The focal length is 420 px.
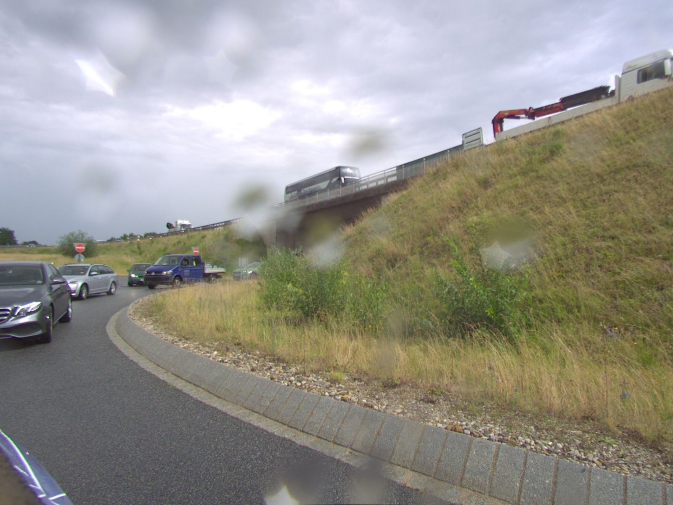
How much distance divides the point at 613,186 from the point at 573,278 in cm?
370

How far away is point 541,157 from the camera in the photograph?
1362cm

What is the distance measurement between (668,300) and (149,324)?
8815 millimetres

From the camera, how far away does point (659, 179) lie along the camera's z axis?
889 centimetres

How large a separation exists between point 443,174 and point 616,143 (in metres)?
8.93

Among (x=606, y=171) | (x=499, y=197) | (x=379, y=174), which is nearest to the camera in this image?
(x=606, y=171)

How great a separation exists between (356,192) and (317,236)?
18.6m

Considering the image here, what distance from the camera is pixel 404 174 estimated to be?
27.6 meters

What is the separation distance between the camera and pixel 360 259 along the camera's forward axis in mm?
14837

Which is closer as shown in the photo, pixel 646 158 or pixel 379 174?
pixel 646 158

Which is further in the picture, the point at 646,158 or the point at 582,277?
the point at 646,158

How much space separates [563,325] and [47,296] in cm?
873

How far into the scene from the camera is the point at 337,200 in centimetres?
3527

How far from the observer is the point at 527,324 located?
22.0 ft

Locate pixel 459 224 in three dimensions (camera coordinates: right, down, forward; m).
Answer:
(3.64, -0.79, 12.24)

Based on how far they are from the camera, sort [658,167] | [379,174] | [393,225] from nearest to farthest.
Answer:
[658,167], [393,225], [379,174]

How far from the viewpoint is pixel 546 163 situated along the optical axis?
12985mm

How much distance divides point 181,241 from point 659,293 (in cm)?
7584

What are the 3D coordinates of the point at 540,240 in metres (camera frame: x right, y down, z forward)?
(4.60, -0.26, 9.26)

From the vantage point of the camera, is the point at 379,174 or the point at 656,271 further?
the point at 379,174

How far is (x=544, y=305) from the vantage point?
6.95 metres

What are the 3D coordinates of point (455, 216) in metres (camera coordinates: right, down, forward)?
(3.80, -1.11, 13.13)

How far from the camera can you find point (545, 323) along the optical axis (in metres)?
6.59
